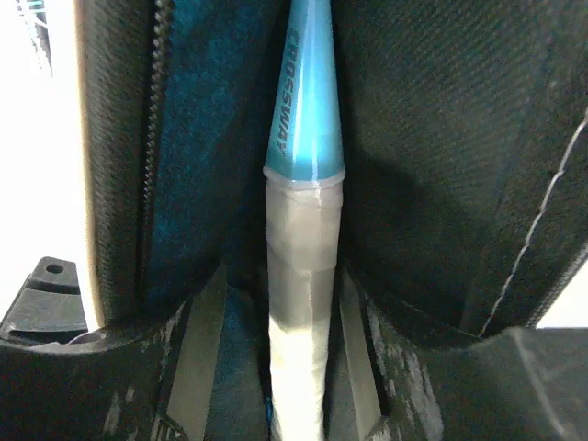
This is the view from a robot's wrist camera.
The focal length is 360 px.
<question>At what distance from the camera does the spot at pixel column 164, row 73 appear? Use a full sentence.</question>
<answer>The camera sees the spot at pixel column 164, row 73 at a depth of 3.0 inches.</answer>
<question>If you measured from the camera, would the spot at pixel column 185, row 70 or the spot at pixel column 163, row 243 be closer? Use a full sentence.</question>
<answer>Of the spot at pixel column 185, row 70 and the spot at pixel column 163, row 243, the one in front from the camera's view is the spot at pixel column 185, row 70.</answer>
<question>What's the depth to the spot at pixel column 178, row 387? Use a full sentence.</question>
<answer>The picture puts the spot at pixel column 178, row 387 at a depth of 3.6 inches.</answer>
